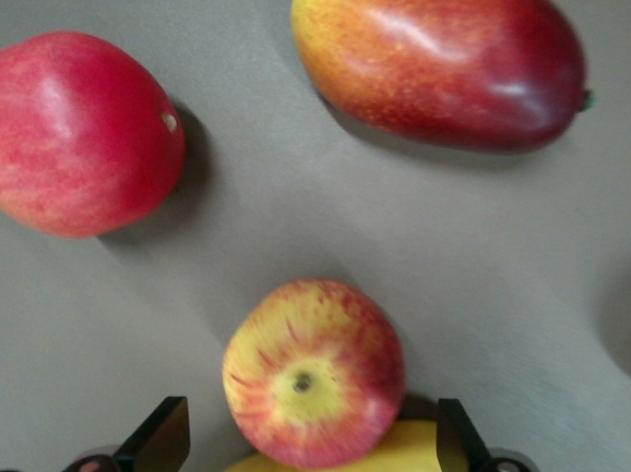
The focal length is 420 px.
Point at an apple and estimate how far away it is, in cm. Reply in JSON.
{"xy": [312, 364], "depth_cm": 15.4}
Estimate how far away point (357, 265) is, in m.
0.212
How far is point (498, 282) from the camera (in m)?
0.209
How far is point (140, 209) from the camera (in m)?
0.171
